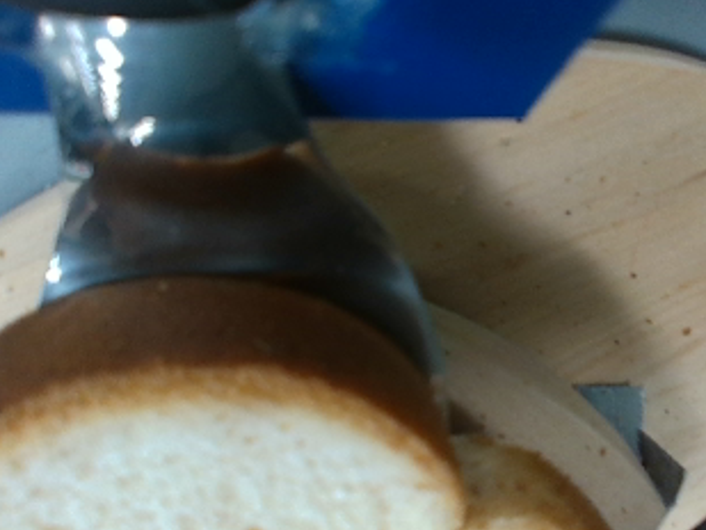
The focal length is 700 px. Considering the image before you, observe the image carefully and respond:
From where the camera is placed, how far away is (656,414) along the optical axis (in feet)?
0.415

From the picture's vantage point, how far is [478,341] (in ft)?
0.345

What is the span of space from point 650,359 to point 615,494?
0.025m

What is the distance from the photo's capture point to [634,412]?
0.121 metres

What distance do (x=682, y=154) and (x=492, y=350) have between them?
0.135ft

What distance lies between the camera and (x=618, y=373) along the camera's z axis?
122 millimetres

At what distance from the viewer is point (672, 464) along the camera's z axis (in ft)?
0.370

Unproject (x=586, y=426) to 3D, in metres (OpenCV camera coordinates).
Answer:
(0.035, 0.024, 0.105)

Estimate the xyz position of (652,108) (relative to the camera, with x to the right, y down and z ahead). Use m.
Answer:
(0.044, -0.023, 0.102)

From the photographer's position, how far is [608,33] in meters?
0.112

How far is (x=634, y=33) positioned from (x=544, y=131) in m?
0.027

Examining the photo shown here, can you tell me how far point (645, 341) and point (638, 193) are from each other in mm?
27

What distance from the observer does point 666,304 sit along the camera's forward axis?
0.117 metres

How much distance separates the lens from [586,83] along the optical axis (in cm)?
10.0

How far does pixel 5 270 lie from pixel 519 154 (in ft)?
0.258

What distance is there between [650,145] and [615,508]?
5.7 cm

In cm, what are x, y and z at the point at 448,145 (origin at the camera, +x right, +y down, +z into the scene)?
(1.4, -1.8, 10.3)

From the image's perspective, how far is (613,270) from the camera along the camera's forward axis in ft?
0.371
